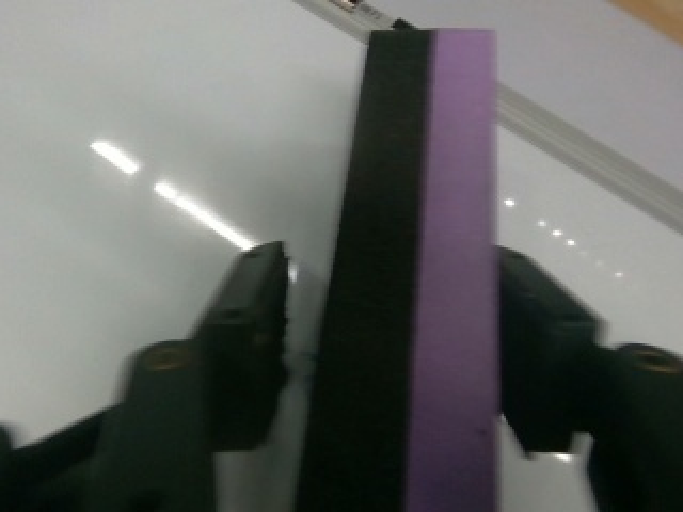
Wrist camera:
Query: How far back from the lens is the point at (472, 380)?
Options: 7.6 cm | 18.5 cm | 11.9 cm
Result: 7.6 cm
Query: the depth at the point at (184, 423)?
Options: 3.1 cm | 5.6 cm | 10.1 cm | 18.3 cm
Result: 5.6 cm
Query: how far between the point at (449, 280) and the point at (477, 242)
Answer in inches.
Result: 0.4 in
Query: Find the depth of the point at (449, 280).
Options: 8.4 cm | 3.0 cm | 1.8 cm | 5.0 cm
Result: 8.4 cm
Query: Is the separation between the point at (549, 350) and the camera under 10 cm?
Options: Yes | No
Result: Yes
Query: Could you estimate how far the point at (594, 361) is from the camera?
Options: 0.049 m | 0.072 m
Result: 0.072 m
